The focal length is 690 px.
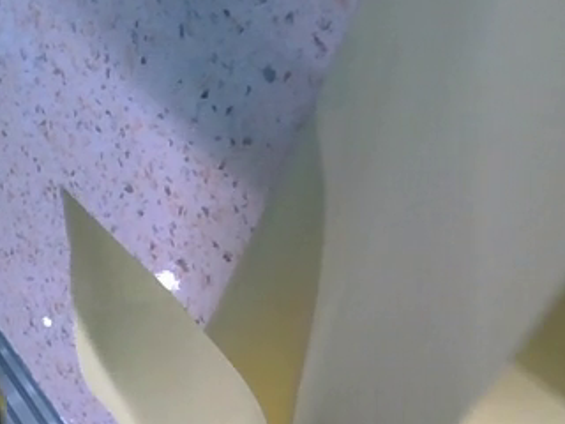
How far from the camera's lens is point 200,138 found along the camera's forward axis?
0.166 metres

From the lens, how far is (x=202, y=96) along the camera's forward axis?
0.162m

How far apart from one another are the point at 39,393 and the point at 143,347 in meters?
0.211

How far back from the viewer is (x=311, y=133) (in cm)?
13.6

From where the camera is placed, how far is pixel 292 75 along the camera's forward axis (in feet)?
0.454

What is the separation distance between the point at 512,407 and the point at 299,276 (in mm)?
53

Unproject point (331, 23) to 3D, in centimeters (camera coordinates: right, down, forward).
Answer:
(0.9, -3.3, 12.8)

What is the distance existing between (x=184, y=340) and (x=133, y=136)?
8.9cm

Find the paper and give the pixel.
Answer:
[544,124]

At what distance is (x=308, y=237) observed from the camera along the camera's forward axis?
0.140 metres

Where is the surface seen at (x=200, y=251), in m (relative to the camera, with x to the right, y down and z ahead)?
(-0.021, 0.010, 0.176)

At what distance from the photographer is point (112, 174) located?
20.4 centimetres

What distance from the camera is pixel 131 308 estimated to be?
0.121m

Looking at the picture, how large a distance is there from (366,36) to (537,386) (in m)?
0.063

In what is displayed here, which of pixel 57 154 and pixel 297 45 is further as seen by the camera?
pixel 57 154

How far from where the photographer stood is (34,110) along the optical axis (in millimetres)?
236

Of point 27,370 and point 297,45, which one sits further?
point 27,370

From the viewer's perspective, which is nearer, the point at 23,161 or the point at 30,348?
the point at 23,161
